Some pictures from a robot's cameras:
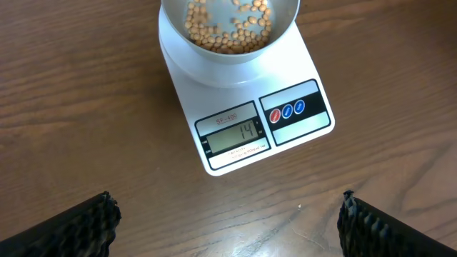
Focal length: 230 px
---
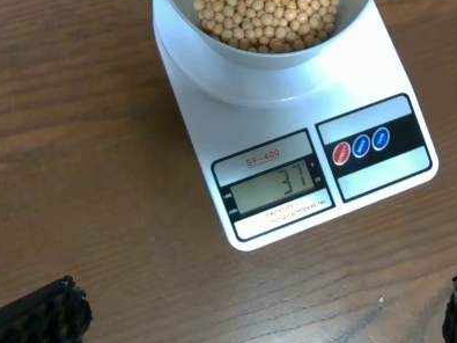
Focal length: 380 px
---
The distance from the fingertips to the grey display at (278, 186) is 0.16m.
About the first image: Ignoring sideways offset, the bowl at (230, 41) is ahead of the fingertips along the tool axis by 0.17m.
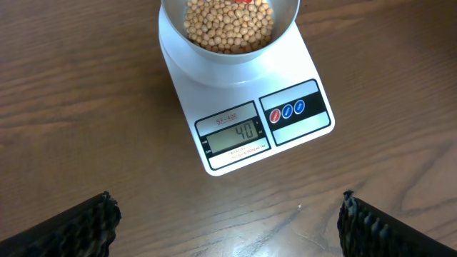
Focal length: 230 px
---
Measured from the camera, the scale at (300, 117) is 0.26m away.
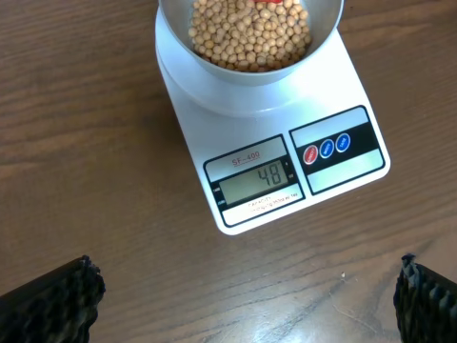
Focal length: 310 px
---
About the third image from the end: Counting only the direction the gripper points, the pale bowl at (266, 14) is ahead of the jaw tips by 0.17m.
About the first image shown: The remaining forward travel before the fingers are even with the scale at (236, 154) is 0.14m.
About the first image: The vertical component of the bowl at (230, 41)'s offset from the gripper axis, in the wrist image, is 0.05m up.
